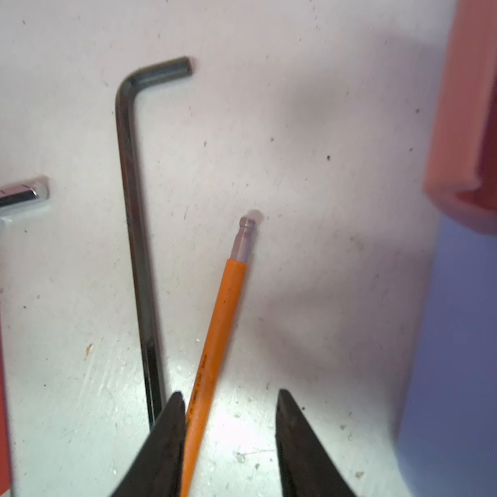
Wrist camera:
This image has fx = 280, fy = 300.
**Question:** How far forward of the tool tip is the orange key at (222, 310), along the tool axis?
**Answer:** 0.046 m

